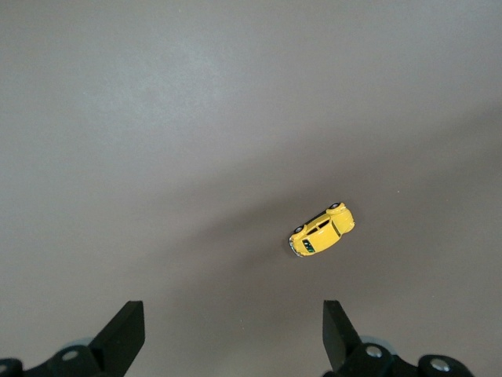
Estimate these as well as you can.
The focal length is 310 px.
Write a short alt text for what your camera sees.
A small yellow toy car sits on a plain grey surface beyond two black gripper fingers.
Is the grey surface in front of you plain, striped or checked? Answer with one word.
Plain
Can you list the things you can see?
a yellow toy car and gripper fingers
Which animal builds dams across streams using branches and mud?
a beaver
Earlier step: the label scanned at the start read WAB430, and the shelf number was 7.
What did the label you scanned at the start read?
WAB430
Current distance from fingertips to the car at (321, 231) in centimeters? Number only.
32.1
